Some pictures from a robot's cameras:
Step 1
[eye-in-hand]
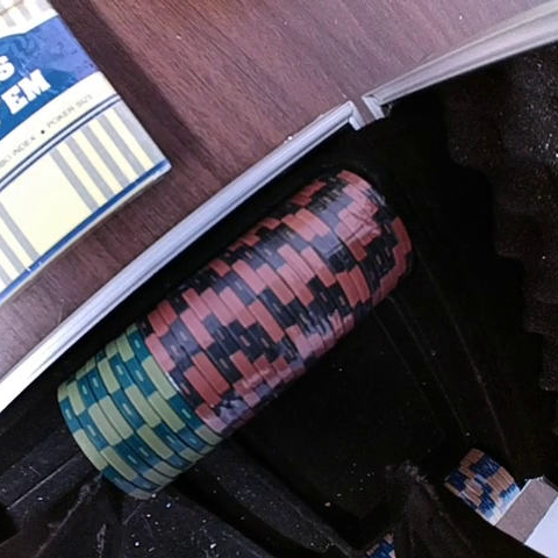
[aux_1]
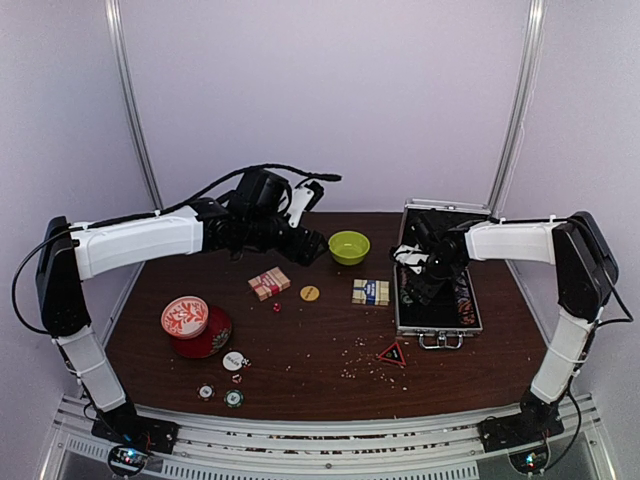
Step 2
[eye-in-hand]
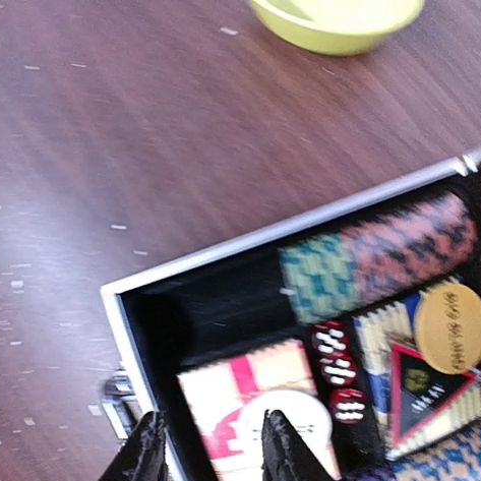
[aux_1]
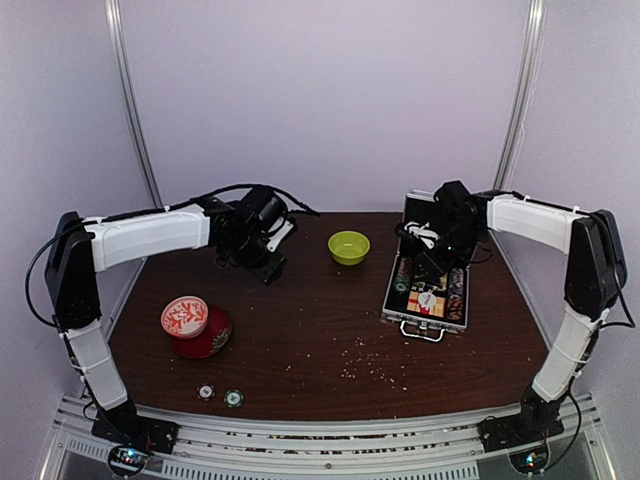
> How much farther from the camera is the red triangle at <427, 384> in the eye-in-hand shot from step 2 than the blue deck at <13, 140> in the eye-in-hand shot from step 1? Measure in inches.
2.1 inches.
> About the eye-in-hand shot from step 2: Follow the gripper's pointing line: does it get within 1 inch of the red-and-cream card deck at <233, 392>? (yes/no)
No.
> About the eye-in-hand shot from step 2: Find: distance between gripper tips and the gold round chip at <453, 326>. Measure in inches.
5.2 inches.
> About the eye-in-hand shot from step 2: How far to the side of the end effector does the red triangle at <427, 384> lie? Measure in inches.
4.3 inches to the right.
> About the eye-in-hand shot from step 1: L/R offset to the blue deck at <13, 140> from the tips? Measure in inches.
2.5 inches to the left.
